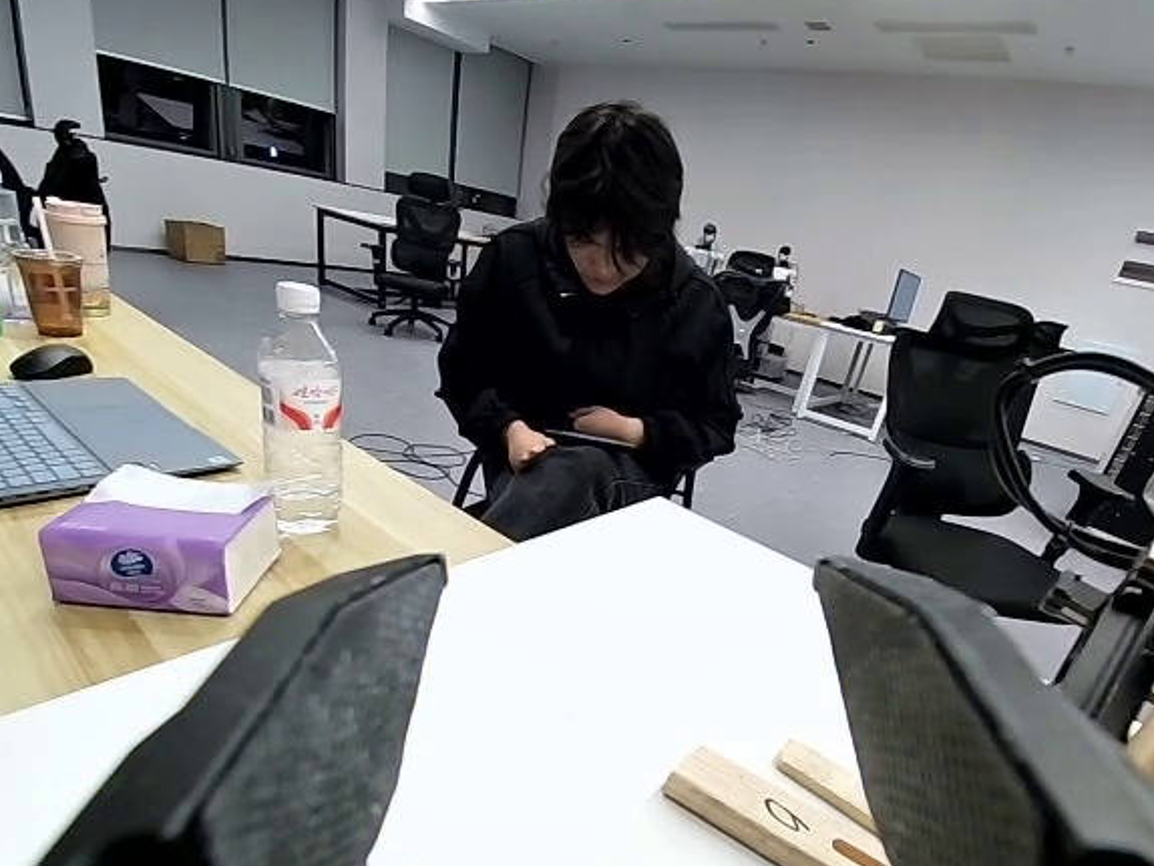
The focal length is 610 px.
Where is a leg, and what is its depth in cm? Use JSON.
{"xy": [580, 483], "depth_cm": 90.4}
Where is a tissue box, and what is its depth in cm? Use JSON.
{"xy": [163, 543], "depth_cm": 42.9}
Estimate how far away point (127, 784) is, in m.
0.05
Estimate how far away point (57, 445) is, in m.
0.61
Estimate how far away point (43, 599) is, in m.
0.43
